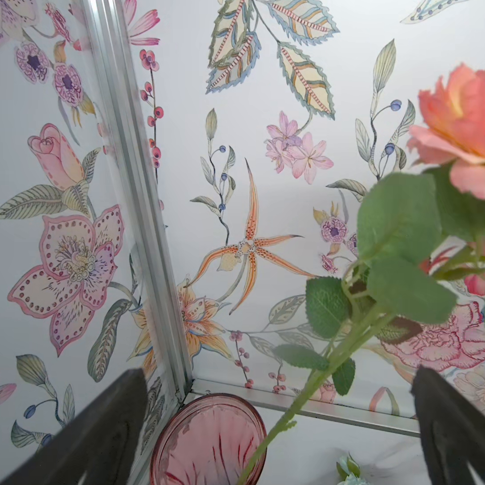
If air were blown at the bloom at (60, 289) from the photo's middle outward, which way would the bloom at (60, 289) be pushed, left or right?
(A) right
(B) left
B
After turning the printed photo 360 degrees, which side of the bloom at (60, 289) is the ribbed pink vase at (209, 441) on, right or left?
(A) left
(B) right
B
